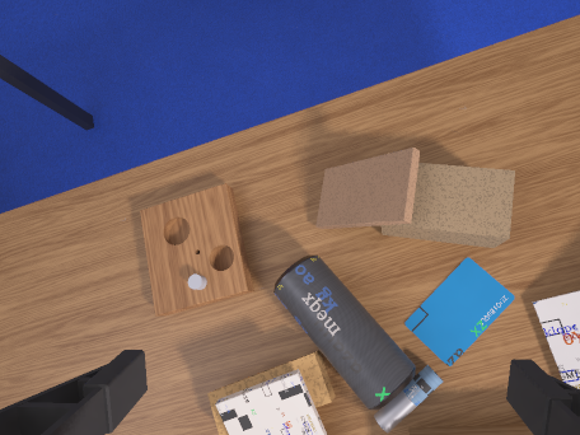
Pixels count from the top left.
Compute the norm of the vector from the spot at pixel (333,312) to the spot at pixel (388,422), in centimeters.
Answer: 11
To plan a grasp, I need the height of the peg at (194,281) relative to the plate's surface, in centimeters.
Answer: 1
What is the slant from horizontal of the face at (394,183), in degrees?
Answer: 38
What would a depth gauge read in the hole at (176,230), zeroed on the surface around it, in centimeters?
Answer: 1
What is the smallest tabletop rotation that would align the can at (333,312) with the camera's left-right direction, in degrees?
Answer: 50
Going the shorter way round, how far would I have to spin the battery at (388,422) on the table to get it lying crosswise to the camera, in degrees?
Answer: 41
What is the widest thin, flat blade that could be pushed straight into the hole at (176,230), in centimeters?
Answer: 3
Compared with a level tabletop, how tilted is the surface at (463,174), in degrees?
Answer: 0
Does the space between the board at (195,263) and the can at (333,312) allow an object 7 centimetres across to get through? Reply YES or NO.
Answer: NO
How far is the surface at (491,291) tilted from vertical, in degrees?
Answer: 90
